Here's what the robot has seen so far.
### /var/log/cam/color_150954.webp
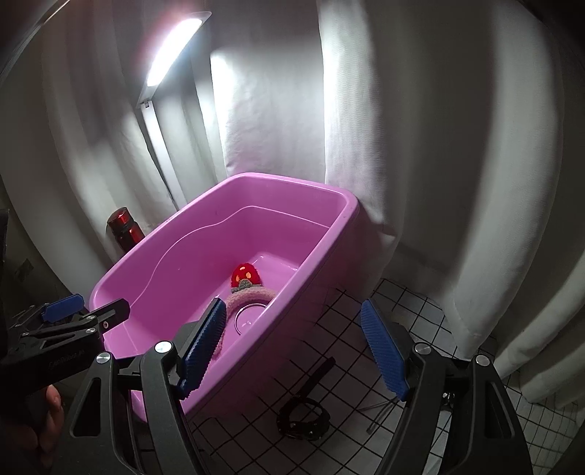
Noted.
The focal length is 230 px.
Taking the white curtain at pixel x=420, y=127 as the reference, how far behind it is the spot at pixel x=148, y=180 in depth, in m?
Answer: 0.241 m
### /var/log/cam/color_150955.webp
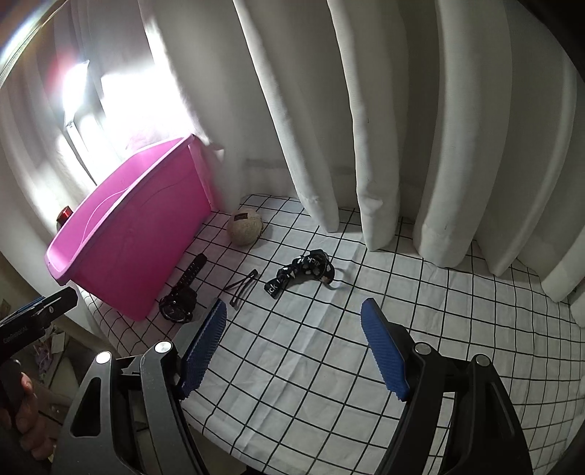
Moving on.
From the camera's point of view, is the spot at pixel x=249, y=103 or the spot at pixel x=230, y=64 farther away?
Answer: the spot at pixel x=249, y=103
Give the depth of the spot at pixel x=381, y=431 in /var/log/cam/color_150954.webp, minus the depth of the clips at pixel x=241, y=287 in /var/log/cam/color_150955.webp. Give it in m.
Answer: -0.127 m
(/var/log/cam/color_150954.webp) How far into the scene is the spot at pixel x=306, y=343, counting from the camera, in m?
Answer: 0.342 m
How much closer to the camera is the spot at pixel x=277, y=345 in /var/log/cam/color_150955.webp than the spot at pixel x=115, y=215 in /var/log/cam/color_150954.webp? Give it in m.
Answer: 0.128 m
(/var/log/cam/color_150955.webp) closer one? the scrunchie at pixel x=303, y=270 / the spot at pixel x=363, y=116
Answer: the spot at pixel x=363, y=116
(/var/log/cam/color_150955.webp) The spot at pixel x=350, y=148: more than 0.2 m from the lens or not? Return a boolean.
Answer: true
